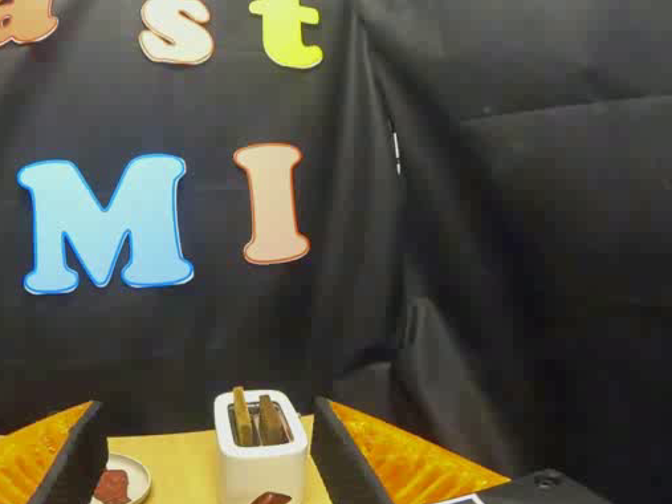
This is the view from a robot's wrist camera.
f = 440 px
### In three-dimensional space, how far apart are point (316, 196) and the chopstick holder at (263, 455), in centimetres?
Roughly 73.7 cm.

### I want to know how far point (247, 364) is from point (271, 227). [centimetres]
Roughly 37.0 cm.

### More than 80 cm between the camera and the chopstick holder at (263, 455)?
No.

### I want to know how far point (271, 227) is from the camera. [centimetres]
Roughly 98.6 cm.

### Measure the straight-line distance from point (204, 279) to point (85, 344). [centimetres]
Roughly 30.7 cm.

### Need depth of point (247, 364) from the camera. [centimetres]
Roughly 95.0 cm.

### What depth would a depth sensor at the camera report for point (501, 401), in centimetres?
Roughly 89.7 cm.

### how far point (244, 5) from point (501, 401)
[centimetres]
Roughly 131.8 cm.

